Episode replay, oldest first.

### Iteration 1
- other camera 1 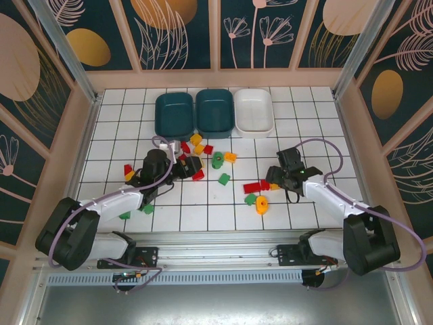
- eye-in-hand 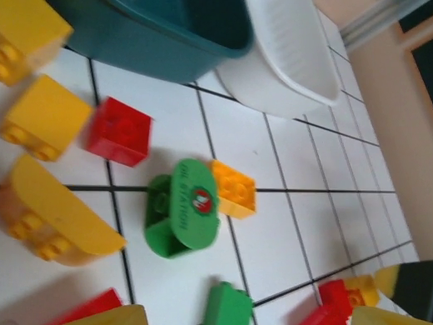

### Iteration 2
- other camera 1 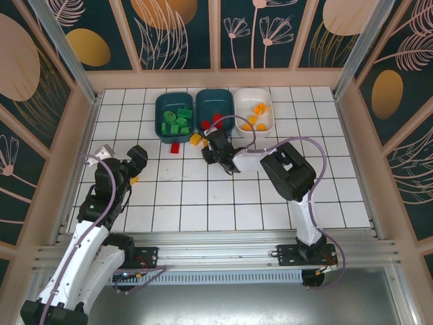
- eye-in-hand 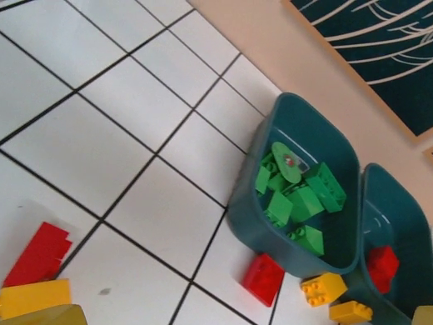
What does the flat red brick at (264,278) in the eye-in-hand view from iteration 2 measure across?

3.9 cm

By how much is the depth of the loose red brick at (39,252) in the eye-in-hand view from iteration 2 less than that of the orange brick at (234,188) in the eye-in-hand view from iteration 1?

4.3 cm

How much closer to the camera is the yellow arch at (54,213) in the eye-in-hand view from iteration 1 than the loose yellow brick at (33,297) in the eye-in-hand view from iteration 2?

5.7 cm

